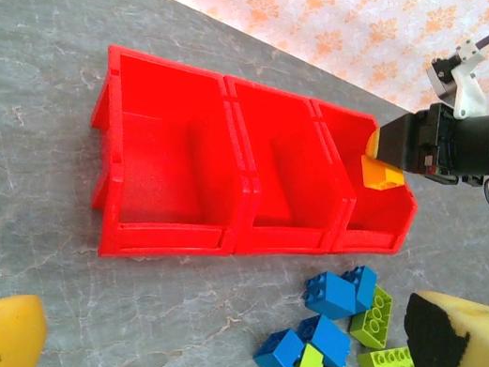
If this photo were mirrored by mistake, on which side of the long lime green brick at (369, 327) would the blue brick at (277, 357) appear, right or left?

Right

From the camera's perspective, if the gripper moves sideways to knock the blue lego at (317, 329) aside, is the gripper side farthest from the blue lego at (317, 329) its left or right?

Left

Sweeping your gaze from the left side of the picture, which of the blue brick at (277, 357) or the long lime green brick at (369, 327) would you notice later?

The long lime green brick

